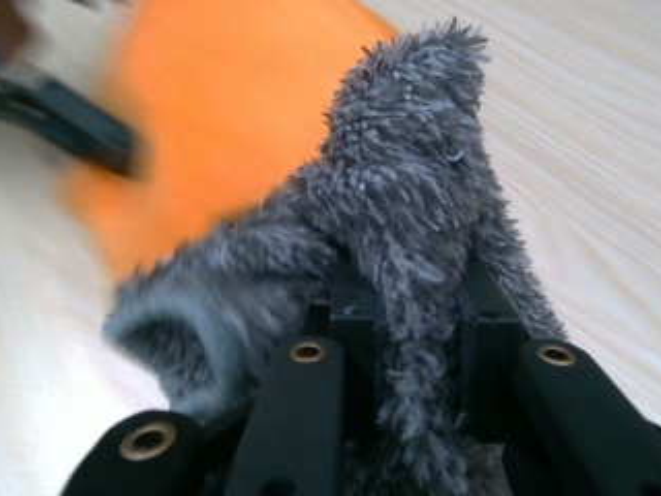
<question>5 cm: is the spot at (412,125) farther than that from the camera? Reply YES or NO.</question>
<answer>YES</answer>
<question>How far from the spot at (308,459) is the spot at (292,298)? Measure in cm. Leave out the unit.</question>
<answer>4.5</answer>
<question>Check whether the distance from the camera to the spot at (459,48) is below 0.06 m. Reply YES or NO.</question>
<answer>NO</answer>
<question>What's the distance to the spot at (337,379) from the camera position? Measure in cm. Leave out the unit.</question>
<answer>6.3</answer>
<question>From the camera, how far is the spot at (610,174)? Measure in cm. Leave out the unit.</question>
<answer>21.3</answer>
